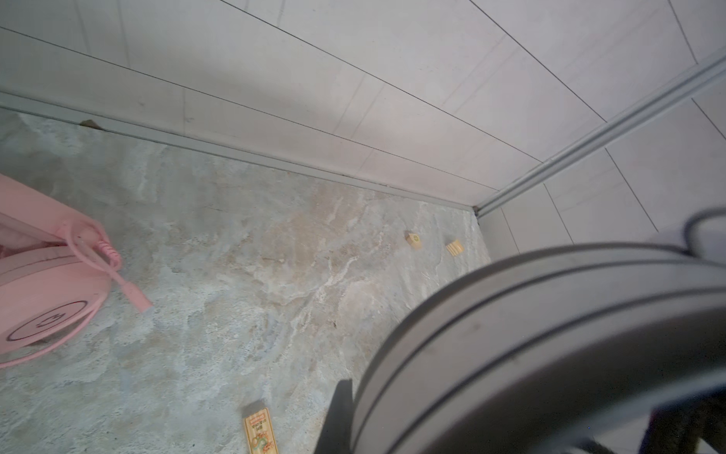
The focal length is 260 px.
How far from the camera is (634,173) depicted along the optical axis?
1.923 feet

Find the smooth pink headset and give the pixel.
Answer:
(42, 301)

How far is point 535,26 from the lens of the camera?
0.402 metres

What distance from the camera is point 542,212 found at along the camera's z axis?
0.720m

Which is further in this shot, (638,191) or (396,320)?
(638,191)

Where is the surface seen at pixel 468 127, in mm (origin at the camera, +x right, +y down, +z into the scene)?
(214, -187, 553)

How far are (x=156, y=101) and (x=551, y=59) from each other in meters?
0.618

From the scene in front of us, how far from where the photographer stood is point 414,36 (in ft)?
1.250

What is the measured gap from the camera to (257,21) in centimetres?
32.9

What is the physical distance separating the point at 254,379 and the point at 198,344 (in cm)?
8.1

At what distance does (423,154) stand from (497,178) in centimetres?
27.9

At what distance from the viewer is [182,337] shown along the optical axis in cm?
30.0

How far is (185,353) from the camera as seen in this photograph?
0.294 metres

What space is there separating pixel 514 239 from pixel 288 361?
69.7cm

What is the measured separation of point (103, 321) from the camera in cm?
26.9

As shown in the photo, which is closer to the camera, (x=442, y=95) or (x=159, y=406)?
(x=159, y=406)

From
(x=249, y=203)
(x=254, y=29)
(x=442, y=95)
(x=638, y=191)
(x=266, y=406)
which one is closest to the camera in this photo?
(x=266, y=406)

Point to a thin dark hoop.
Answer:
(716, 212)

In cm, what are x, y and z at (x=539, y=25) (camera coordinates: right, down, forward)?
(25.1, -26.8, 40.1)
